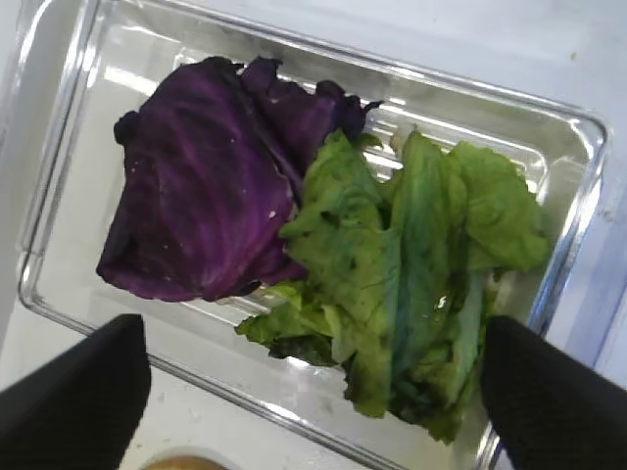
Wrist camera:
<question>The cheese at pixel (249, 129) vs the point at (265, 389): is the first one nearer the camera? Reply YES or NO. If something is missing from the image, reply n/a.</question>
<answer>n/a</answer>
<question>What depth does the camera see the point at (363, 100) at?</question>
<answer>About 8 inches</answer>
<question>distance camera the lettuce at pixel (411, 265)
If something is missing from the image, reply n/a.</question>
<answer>About 7 inches</answer>
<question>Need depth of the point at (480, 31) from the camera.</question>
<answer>About 8 inches</answer>
